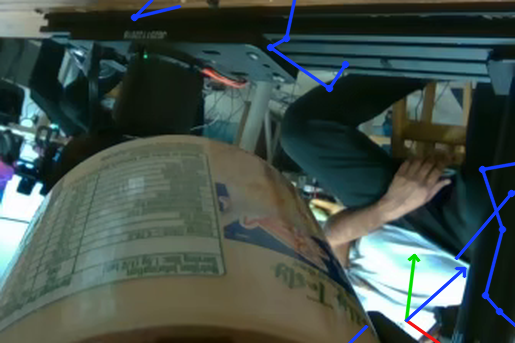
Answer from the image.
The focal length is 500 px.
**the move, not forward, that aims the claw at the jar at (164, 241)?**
left 0.4 cm; up 2.7 cm

